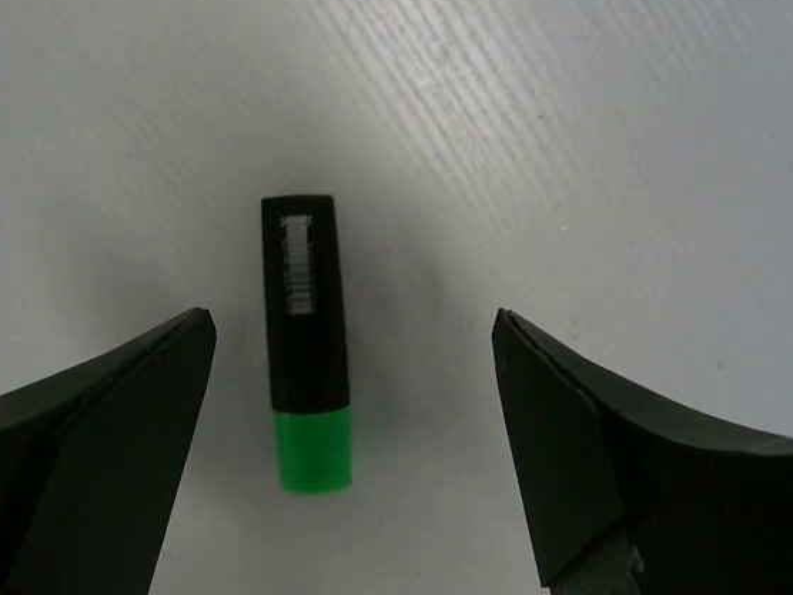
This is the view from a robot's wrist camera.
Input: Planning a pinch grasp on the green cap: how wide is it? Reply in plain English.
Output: About 25 mm across.
